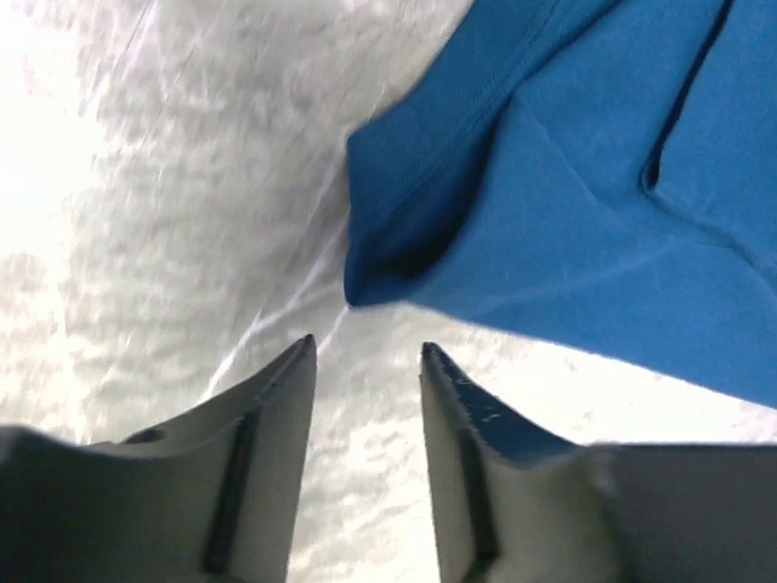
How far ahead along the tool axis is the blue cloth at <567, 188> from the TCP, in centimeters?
approximately 5.9 centimeters
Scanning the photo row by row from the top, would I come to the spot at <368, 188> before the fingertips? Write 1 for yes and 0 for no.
1
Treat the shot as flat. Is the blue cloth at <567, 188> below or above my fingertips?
above
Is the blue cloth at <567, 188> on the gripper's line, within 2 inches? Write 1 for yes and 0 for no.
0
